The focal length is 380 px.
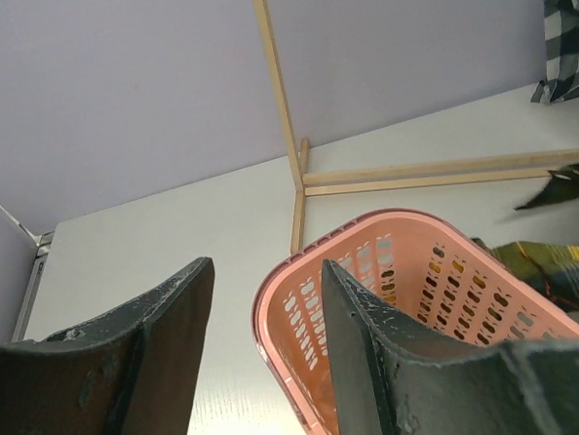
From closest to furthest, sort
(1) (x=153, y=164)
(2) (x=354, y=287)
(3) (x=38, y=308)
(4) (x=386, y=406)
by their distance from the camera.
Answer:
(4) (x=386, y=406), (2) (x=354, y=287), (3) (x=38, y=308), (1) (x=153, y=164)

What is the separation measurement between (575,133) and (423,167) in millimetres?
269

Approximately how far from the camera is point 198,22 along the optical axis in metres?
0.547

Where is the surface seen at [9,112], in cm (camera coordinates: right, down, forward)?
(-42.5, -15.9, 56.5)

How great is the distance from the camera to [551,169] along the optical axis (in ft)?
1.906

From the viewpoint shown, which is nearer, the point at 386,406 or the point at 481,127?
the point at 386,406

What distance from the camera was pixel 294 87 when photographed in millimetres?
654

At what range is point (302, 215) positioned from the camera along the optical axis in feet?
1.989

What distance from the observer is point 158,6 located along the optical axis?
0.521 meters

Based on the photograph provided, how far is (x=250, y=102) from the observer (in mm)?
652

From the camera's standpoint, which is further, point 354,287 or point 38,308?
point 38,308

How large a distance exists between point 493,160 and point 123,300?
0.608m

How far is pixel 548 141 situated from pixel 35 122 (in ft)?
2.714

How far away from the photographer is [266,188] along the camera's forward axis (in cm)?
68.0

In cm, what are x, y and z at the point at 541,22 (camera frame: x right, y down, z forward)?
(44.2, -34.1, 67.7)

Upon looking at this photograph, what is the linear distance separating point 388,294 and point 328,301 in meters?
0.315

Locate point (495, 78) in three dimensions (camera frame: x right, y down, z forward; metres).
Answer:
(0.395, -0.266, 0.736)

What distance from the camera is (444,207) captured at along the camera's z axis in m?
0.578

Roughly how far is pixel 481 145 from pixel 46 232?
823 mm

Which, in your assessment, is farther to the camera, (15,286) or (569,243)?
(15,286)

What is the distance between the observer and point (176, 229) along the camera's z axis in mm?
651

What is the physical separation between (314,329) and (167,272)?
29.5 cm

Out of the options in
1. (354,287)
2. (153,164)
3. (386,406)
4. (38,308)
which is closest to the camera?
(386,406)
